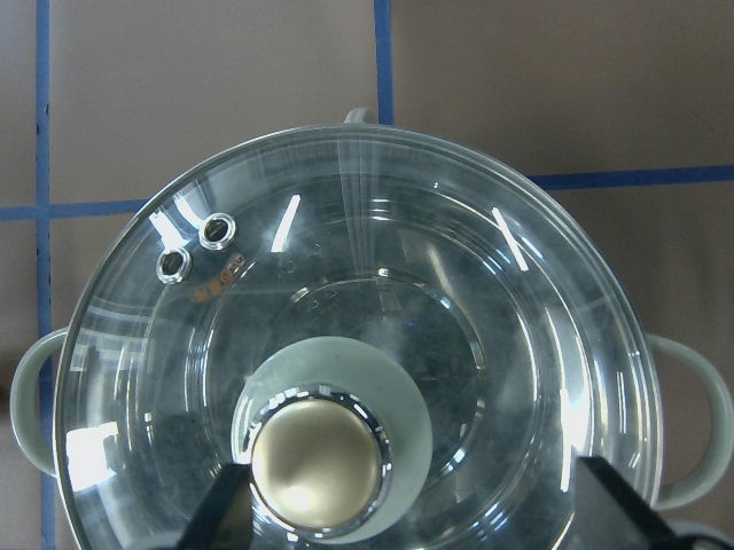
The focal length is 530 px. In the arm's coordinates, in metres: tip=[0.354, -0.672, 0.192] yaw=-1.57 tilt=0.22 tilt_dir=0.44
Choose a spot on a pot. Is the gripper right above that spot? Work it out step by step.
Pot: pixel (329, 363)
Spot straight below the gripper: (410, 464)
Gap right in the image: about -0.026 m
Gap up in the image: about 0.032 m
Image right, in the arm's axes = (cos(yaw), sin(yaw)) = (cos(-1.57), sin(-1.57)) = (0.001, -1.000)
Image up, in the arm's axes = (-sin(yaw), cos(yaw)) = (1.000, 0.001)
Move = gap right * image right + gap up * image up = -0.026 * (0.001, -1.000) + 0.032 * (1.000, 0.001) = (0.032, 0.026) m
New position = tip + move = (0.354, -0.672) + (0.032, 0.026) = (0.386, -0.646) m
Distance to move = sqrt(0.032^2 + 0.026^2) = 0.041 m
Lined up (within 0.02 m)? 0.041 >= 0.02, so no
